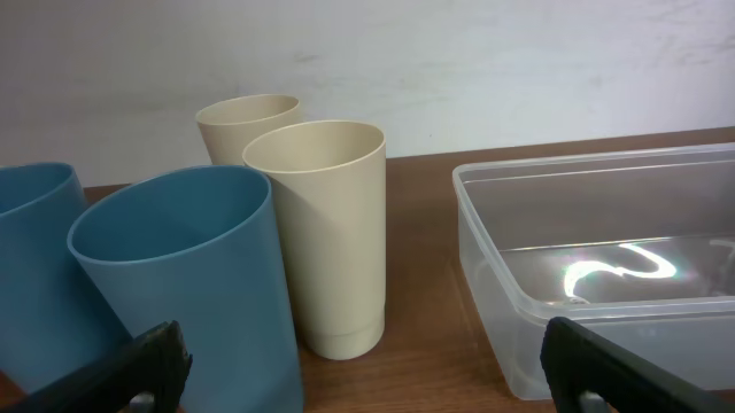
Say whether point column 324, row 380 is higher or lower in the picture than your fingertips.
Point column 324, row 380 is lower in the picture.
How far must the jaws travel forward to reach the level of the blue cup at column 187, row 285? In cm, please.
Estimated 6.2 centimeters.
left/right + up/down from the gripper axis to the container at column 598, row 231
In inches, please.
Go 9.3 inches right and 4.6 inches down.
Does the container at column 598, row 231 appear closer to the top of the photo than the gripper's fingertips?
Yes.
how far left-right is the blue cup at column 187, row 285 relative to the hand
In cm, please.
From here, 8.0 centimeters left.
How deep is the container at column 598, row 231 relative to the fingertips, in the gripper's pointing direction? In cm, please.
Around 26.1 centimeters forward.
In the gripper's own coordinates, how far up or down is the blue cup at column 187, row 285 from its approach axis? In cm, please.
Move 3.1 centimeters down.
